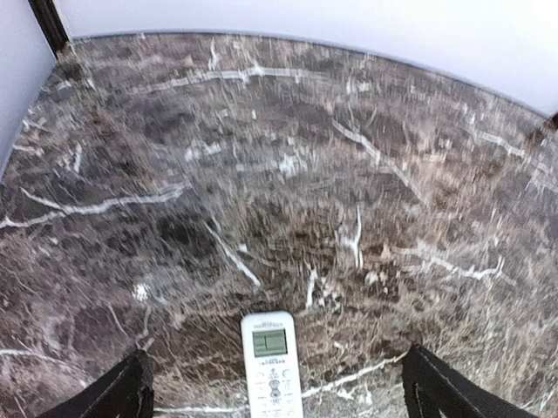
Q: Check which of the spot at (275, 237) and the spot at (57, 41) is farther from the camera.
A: spot at (57, 41)
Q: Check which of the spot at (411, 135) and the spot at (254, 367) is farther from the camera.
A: spot at (411, 135)
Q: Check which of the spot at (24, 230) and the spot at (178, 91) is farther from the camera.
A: spot at (178, 91)
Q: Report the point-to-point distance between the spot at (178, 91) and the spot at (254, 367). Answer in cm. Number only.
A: 34.9
